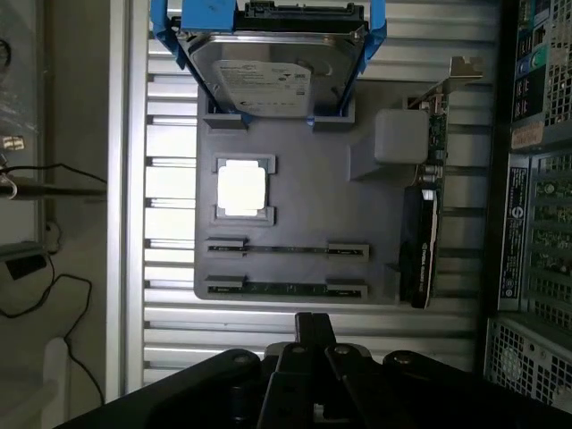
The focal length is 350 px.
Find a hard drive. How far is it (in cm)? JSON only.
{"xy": [287, 62], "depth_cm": 20.5}
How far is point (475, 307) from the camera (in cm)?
33.9
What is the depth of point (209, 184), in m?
0.330
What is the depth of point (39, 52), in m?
1.050
